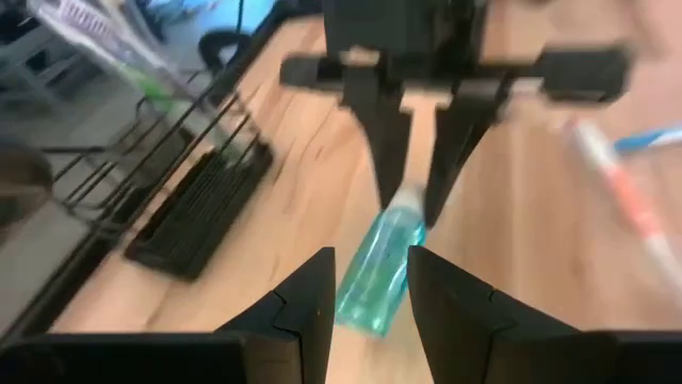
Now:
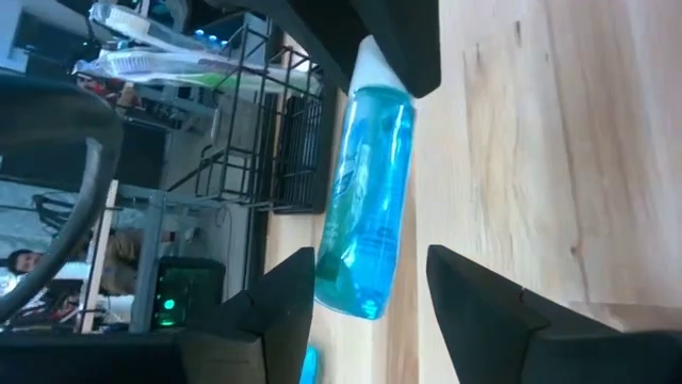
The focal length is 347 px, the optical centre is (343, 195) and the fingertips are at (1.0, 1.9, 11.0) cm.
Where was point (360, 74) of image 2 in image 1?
[405, 198]
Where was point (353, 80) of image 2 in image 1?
[396, 198]
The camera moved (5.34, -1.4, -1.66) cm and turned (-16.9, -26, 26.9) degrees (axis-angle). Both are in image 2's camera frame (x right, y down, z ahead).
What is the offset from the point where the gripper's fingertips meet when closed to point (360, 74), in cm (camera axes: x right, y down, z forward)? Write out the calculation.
Same point in image 1: (405, 198)
Lens distortion: small
Corrected for the turn = (405, 198) rotated by (16.9, 26, -26.9) degrees = (565, 2)
Shift in x = 565 - 360 = 205 px
Pixels from centre = 565 - 343 = 222 px
Depth = (focal length * move right - pixels from centre * move ahead) / shift = (347 * 5.34 - 222 * (-1.66)) / 205 = (1852.98 - (-368.52)) / 205 = 2221.5 / 205 = 10.8 cm
Right of the camera = (x - centre x) * depth / focal length = (360 - 343) * 10.8 / 347 = 0.5 cm
Down from the camera = (y - centre y) * depth / focal length = (74 - 195) * 10.8 / 347 = -3.8 cm
From the fingertips = (right, down, depth) - fingertips = (0.5, -3.8, 10.8) - (1.0, 1.9, 11.0) = (-0.5, -5.7, -0.2) cm
Would the fingertips close on that exact spot? no
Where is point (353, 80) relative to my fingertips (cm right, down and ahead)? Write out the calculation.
Same point in image 1: (396, 198)
Lens distortion: small
Corrected for the turn = (396, 198) rotated by (16.9, 26, -26.9) degrees = (552, 10)
Shift in x = 552 - 353 = 199 px
Pixels from centre = 552 - 343 = 209 px
Depth = (focal length * move right - pixels from centre * move ahead) / shift = (347 * 5.34 - 209 * (-1.66)) / 199 = (1852.98 - (-346.94)) / 199 = 2199.92 / 199 = 11.1 cm
Right of the camera = (x - centre x) * depth / focal length = (353 - 343) * 11.1 / 347 = 0.3 cm
Down from the camera = (y - centre y) * depth / focal length = (80 - 195) * 11.1 / 347 = -3.7 cm
From the fingertips = (right, down, depth) - fingertips = (0.3, -3.7, 11.1) - (1.0, 1.9, 11.0) = (-0.7, -5.6, 0.1) cm
Would the fingertips close on that exact spot? no
